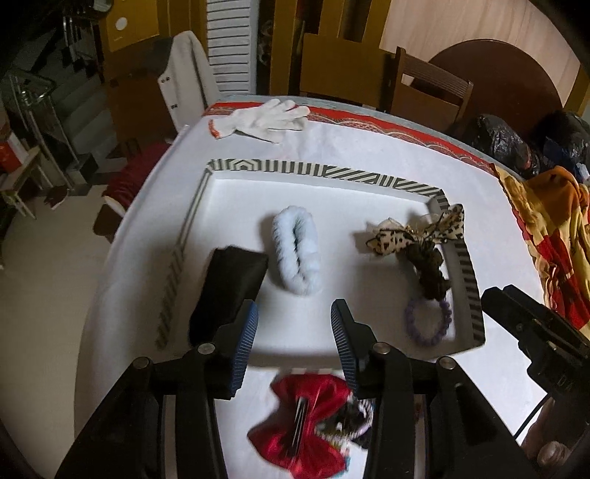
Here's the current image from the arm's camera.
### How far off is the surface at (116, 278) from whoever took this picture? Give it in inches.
8.1

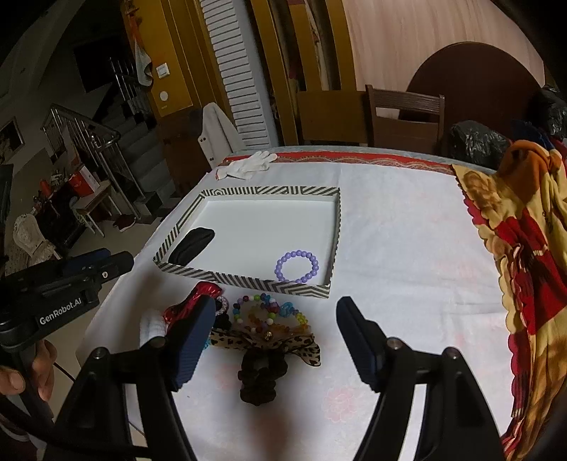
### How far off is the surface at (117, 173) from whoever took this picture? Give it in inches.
73.1

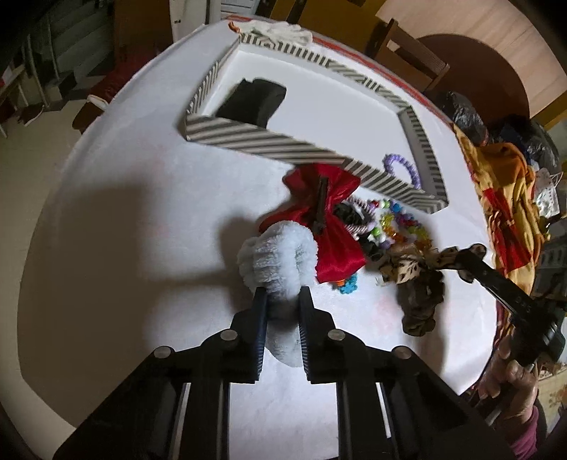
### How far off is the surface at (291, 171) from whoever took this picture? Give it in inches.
7.9

